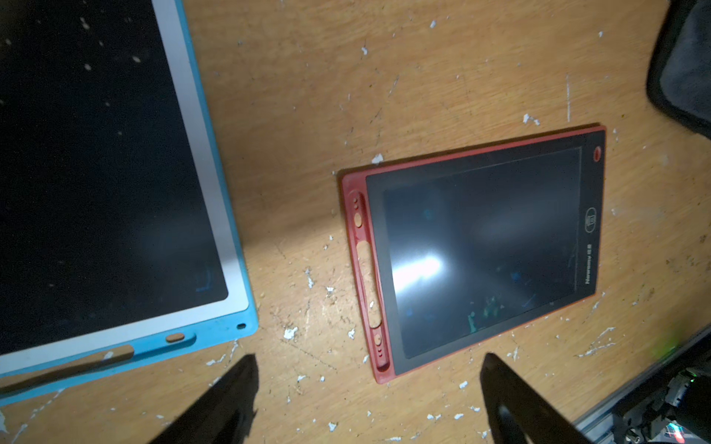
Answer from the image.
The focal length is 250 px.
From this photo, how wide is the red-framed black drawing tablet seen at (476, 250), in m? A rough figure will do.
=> About 0.15 metres.
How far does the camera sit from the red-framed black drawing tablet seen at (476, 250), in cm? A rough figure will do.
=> About 19 centimetres.
